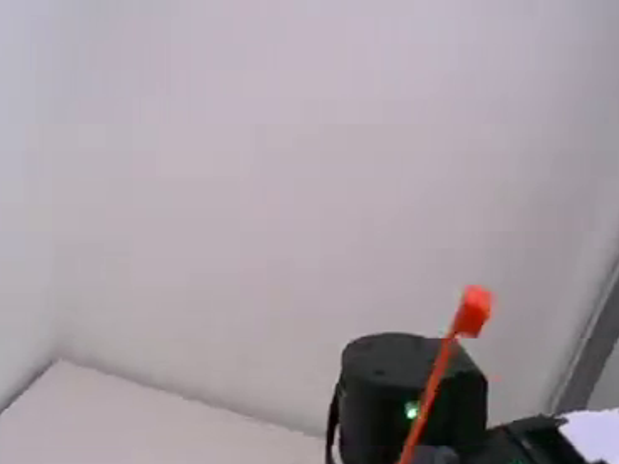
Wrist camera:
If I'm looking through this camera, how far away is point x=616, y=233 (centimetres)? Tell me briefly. About 92.0 cm.
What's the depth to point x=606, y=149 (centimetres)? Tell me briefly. Around 89.5 cm.
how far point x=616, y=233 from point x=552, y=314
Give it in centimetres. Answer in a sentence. It's about 14.4 cm.
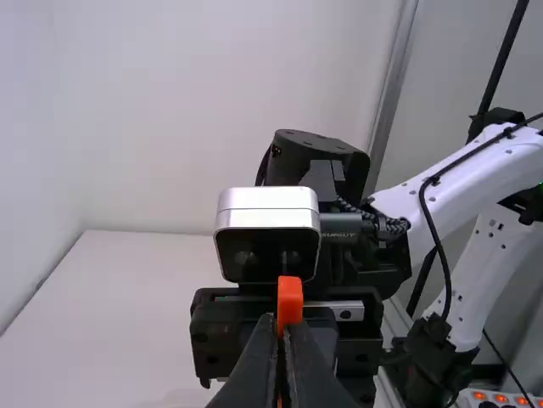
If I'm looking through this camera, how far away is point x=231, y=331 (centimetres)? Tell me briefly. About 15.9 cm.
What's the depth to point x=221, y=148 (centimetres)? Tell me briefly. Around 87.4 cm.
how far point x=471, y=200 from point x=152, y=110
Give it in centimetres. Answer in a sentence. It's about 73.9 cm.
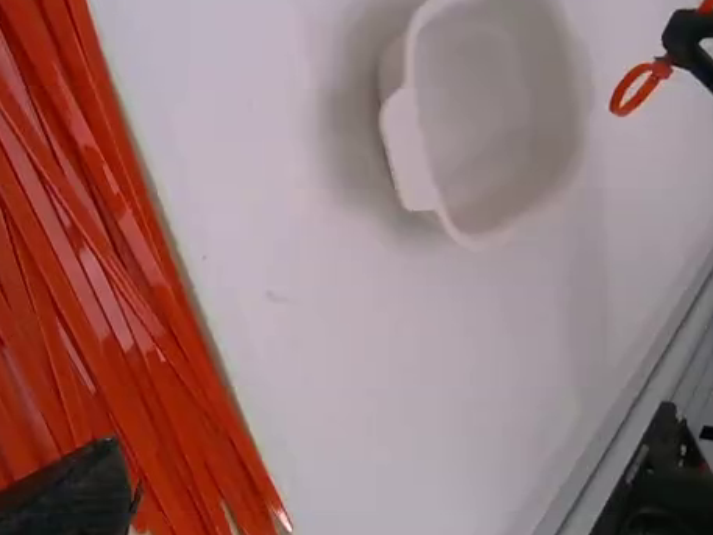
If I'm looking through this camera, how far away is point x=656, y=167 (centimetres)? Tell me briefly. About 66.0 cm.
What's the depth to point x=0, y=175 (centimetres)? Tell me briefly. Around 20.4 cm.
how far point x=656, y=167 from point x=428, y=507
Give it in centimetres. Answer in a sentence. It's about 48.6 cm.
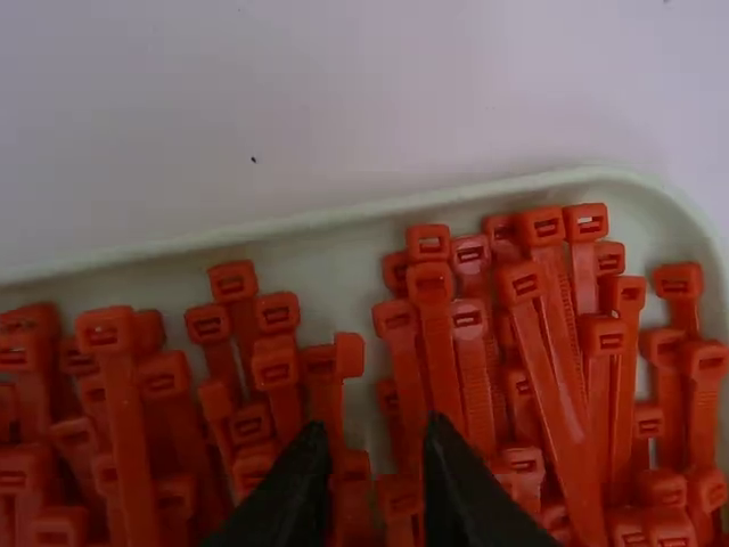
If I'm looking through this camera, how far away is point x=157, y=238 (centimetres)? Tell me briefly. About 10.2 cm.
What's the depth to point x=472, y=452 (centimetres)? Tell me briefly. Around 7.5 cm.
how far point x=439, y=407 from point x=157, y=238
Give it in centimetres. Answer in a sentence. It's about 7.5 cm.
